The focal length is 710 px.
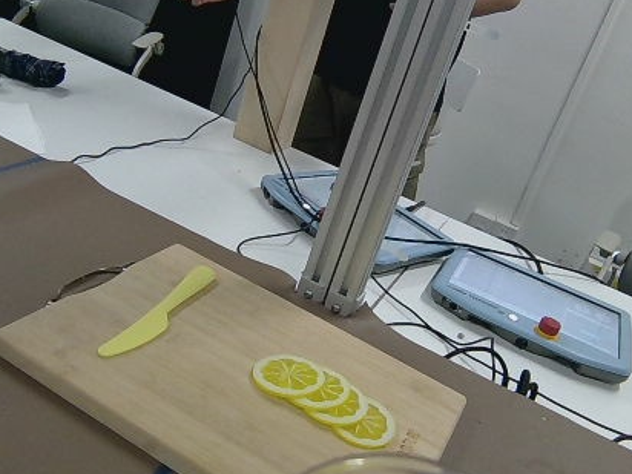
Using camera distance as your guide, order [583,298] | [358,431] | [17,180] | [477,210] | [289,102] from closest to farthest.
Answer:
[358,431], [17,180], [583,298], [289,102], [477,210]

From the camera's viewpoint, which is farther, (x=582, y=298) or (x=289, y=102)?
(x=289, y=102)

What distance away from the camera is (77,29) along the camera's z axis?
2623mm

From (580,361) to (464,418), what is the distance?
402 millimetres

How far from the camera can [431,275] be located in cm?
114.0

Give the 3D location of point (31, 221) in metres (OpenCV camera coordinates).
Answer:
(-0.291, -0.016, 0.727)

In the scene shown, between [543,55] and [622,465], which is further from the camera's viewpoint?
[543,55]

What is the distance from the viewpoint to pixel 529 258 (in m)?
1.26

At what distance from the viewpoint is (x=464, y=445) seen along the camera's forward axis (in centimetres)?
61.1

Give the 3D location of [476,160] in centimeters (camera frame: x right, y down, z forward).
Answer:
(58.7, -28.2, 258.6)

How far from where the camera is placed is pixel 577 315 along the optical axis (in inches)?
43.00

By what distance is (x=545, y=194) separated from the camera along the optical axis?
8.293ft

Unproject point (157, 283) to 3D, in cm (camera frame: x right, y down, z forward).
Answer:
(-14.7, 4.2, 66.0)

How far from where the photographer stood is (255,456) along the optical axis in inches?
19.86

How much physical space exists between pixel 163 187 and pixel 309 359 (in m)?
0.59

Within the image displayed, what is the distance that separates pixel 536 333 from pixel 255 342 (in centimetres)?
52.1

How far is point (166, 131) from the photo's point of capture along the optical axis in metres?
1.36

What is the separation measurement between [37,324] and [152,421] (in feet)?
0.43

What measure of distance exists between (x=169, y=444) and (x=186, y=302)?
6.81 inches

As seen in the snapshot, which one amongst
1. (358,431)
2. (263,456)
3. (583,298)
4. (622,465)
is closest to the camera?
(263,456)

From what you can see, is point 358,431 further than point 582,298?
No

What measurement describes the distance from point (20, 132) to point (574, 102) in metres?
1.85

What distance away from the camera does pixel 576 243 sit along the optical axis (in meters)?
2.55
